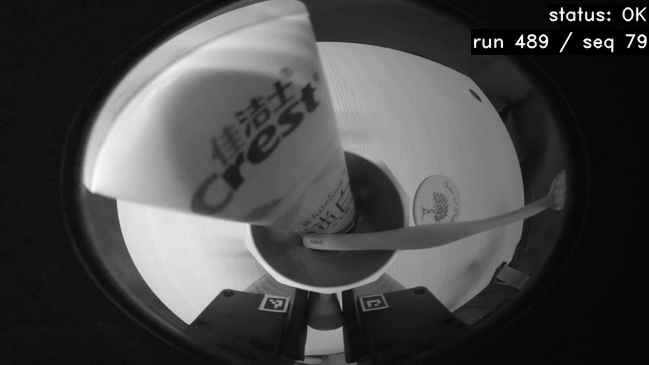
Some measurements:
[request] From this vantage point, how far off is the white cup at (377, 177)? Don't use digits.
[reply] Nine centimetres
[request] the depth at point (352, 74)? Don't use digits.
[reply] Twenty-three centimetres
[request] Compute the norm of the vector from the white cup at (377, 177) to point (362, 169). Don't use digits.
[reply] One centimetre
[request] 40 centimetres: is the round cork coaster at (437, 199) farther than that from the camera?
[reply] Nope
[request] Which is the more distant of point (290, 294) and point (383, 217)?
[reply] Point (383, 217)
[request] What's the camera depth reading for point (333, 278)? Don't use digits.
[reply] Eight centimetres
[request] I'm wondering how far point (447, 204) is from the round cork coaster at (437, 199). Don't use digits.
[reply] Three centimetres
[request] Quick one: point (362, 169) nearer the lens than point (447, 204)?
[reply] Yep
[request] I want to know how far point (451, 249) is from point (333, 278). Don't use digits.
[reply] Twenty-four centimetres
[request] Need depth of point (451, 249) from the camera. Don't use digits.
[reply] Eighteen centimetres
